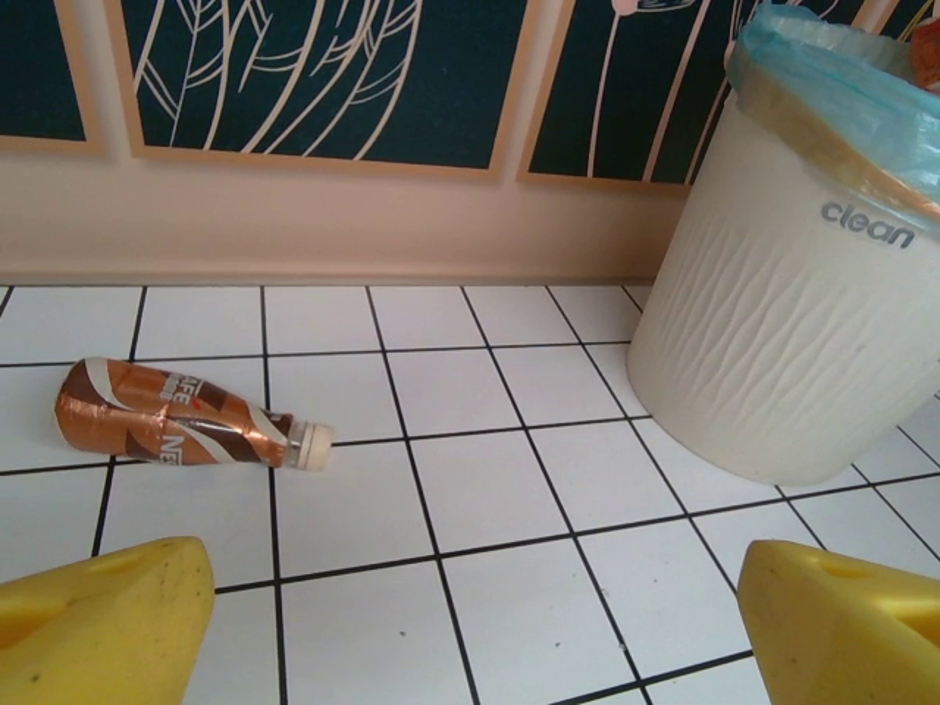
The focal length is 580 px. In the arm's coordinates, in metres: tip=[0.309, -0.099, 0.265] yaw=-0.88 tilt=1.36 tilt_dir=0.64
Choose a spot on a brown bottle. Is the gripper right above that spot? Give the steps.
Brown bottle: pixel (176, 420)
Where the gripper would land: below the picture
Gap right in the picture: about -0.143 m
Gap up in the picture: about 0.202 m
Picture right, in the arm's axes = (cos(yaw), sin(yaw)) = (cos(-0.88), sin(-0.88)) = (0.637, -0.771)
Picture up, in the arm's axes = (-sin(yaw), cos(yaw)) = (0.771, 0.637)
Move = gap right * picture right + gap up * picture up = -0.143 * (0.637, -0.771) + 0.202 * (0.771, 0.637) = (0.065, 0.239) m
New position = tip + move = (0.309, -0.099) + (0.065, 0.239) = (0.374, 0.140) m
Length of the move = sqrt(0.065^2 + 0.239^2) = 0.248 m
Lined up (within 0.02 m)? 0.248 >= 0.02, so no
